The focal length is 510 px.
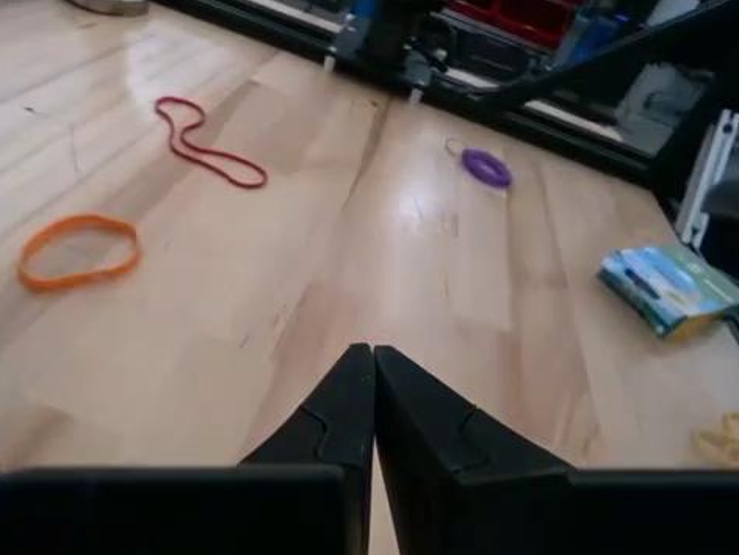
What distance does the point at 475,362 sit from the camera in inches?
12.03

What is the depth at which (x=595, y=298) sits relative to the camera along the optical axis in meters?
0.404

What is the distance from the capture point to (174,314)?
0.257 meters

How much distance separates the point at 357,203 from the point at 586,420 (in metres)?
0.216

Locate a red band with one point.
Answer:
(191, 151)

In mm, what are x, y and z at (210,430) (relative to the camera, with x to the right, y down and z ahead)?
(-70, 67, 217)

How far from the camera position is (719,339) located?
1.381 ft

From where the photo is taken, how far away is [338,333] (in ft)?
0.940

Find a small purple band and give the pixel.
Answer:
(486, 166)

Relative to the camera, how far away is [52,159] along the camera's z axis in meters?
0.315

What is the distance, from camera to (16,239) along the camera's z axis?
0.843 ft

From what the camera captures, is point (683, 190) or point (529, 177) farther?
point (683, 190)

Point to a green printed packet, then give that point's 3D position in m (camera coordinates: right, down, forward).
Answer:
(672,286), at (0.231, 0.007, 0.406)

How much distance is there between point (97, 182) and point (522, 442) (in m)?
0.324

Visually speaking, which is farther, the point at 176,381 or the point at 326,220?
the point at 326,220

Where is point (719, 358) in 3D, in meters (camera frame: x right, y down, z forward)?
(0.261, 0.061, 0.399)

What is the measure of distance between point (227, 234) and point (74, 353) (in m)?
0.124

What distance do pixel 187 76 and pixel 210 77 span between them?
0.075 ft

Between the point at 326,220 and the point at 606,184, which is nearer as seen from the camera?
the point at 326,220

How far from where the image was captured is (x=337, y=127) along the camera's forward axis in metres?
0.484
